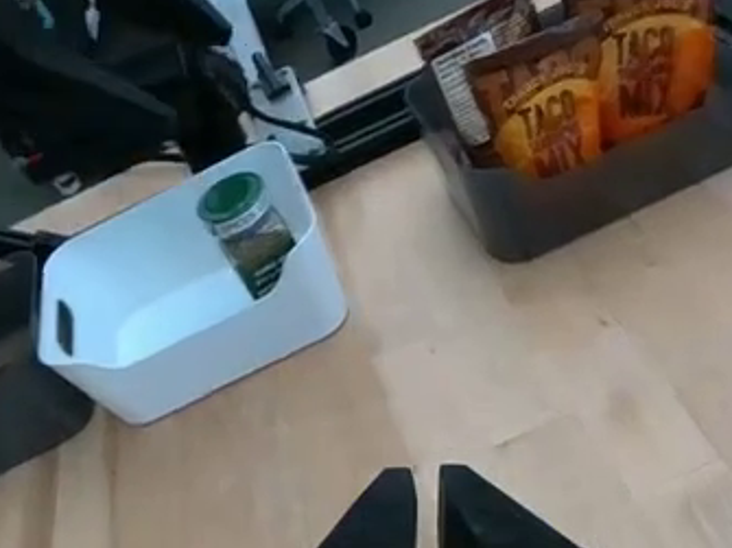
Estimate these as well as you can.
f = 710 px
Query: In 3D, how far are the fingertips from the dark tray seen at (529, 215)?
Result: 35.2 cm
Query: How far ahead, along the approach direction, is the green-lidded jar seen at (237, 212) from the gripper fingers?
Result: 37.0 cm
Query: Are the gripper and the green-lidded jar seen at (237, 212) aligned to within 4 cm?
Result: no
